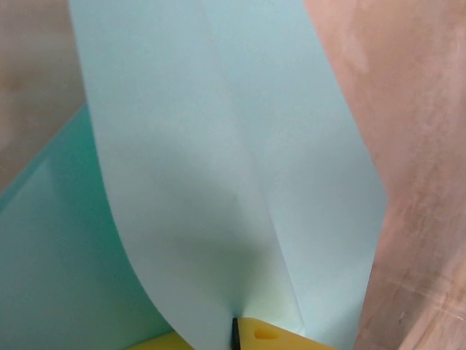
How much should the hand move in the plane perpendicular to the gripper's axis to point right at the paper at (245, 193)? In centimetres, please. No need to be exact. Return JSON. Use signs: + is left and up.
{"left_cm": 0, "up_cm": 4}

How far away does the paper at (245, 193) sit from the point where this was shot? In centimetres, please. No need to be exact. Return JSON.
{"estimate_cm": 8}

